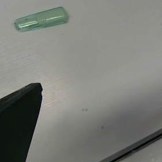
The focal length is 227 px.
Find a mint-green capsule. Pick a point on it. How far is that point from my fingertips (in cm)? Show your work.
Where the fingertips would meet: at (101, 90), depth ≈ 14.9 cm
Mint-green capsule: at (41, 19), depth ≈ 36.7 cm
Forward = object depth - fingertip depth = 36.7 - 14.9 = 21.8 cm
Right of the fingertips ≈ -10.7 cm
Down from the fingertips ≈ -9.0 cm
Total distance = sqrt(forward^2 + right^2 + down^2) = sqrt(21.8^2 + (-10.7)^2 + (-9.0)^2) = 25.9 cm
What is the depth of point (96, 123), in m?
0.364
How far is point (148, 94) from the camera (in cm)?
38.8
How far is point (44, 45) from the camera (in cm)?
37.2
